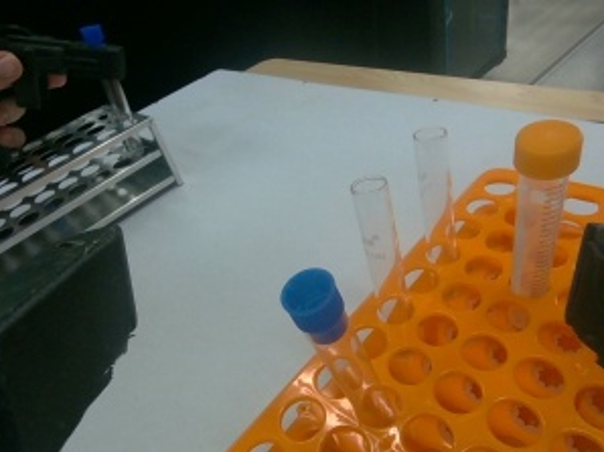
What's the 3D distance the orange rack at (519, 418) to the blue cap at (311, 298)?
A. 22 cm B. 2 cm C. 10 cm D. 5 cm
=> C
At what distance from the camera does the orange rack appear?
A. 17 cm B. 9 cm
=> A
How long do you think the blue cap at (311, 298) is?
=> 2 cm.
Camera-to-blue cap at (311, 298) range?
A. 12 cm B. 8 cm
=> A
